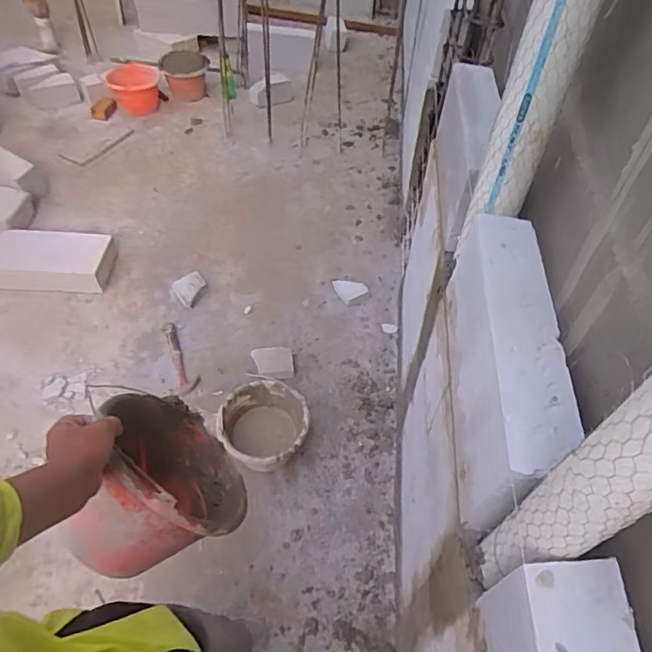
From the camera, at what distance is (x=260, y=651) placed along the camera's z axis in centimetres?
120.1

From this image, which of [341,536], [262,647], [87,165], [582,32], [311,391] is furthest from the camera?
[87,165]

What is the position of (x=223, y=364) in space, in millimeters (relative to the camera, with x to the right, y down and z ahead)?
(-339, 134, 1760)

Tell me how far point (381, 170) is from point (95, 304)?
56.27 inches

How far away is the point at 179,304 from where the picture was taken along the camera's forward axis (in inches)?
75.14

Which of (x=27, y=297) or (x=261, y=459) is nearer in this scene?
(x=261, y=459)

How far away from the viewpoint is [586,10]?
2.127 feet

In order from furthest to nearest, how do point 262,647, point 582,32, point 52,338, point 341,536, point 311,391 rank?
1. point 52,338
2. point 311,391
3. point 341,536
4. point 262,647
5. point 582,32

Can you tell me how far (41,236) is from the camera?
1.97m

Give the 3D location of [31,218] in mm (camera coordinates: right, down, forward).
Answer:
(-1145, -418, 2113)

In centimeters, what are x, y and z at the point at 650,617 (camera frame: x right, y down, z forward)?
(31.3, 28.1, 46.7)

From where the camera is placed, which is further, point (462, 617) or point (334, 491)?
point (334, 491)

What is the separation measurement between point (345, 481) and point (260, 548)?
29.5 cm

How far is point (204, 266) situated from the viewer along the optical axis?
197.3 centimetres

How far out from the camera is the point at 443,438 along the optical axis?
0.89 meters

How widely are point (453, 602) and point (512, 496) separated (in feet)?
0.76

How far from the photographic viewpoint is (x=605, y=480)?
0.41 metres

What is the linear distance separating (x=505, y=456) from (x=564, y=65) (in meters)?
0.55

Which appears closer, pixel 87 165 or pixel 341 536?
pixel 341 536

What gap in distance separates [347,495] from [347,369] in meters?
0.45

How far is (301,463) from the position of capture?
151.5cm

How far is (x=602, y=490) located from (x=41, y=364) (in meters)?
1.78

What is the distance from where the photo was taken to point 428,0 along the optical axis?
2366mm
